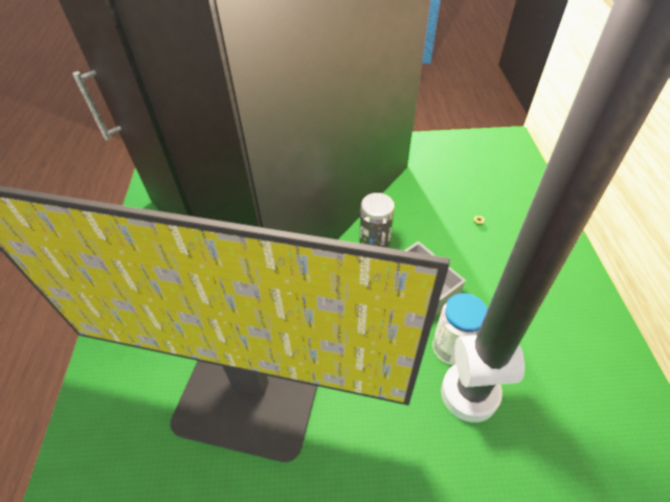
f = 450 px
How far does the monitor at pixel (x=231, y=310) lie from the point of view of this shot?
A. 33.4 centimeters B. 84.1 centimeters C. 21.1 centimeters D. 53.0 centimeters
D. 53.0 centimeters

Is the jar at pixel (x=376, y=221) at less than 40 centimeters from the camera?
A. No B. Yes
A. No

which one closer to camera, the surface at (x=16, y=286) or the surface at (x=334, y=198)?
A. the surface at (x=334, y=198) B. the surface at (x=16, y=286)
A. the surface at (x=334, y=198)

